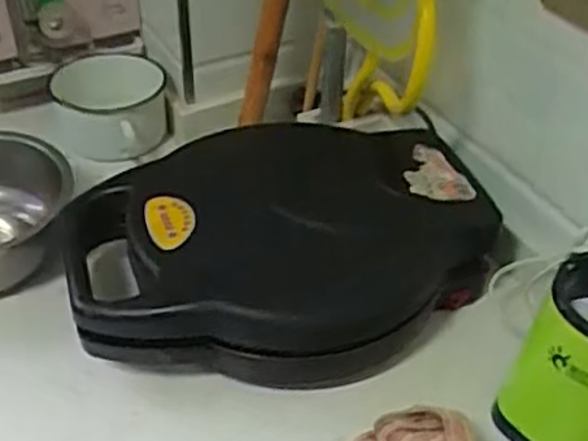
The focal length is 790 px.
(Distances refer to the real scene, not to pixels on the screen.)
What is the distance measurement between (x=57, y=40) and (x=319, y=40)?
32.2 cm

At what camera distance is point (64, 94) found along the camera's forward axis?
95.5cm

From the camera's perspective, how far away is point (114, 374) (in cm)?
72.9

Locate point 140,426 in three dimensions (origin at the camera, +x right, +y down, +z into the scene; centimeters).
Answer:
(-13.4, 18.0, 68.4)

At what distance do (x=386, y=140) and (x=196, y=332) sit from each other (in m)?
0.33

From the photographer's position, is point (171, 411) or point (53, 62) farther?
point (53, 62)

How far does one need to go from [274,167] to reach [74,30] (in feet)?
1.00

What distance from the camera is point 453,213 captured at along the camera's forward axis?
0.76 meters

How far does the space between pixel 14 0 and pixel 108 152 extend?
204mm

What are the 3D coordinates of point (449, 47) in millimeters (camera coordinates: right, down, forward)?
(181, -202, 932)

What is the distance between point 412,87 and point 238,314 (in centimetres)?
28.3

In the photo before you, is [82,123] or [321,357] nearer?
[321,357]

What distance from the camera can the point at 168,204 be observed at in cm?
74.7

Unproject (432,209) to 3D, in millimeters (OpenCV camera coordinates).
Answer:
(133, -10, 762)

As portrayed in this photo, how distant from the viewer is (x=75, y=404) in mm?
701

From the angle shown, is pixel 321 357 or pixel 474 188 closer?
pixel 321 357

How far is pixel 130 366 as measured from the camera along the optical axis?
73.1 centimetres

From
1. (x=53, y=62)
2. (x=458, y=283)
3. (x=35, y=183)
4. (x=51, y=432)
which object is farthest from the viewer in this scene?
(x=53, y=62)

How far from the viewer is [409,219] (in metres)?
0.76

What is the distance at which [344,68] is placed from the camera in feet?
3.18

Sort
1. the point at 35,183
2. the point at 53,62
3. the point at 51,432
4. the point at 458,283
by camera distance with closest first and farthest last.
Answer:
the point at 51,432, the point at 458,283, the point at 35,183, the point at 53,62

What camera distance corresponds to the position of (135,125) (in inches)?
37.03

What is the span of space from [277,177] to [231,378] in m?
0.28
